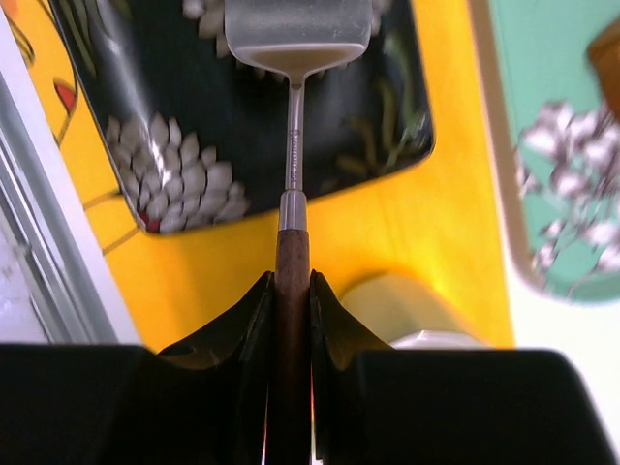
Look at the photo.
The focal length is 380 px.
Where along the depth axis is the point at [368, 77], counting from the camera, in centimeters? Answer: 22.5
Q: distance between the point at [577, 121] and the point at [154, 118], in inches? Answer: 10.6
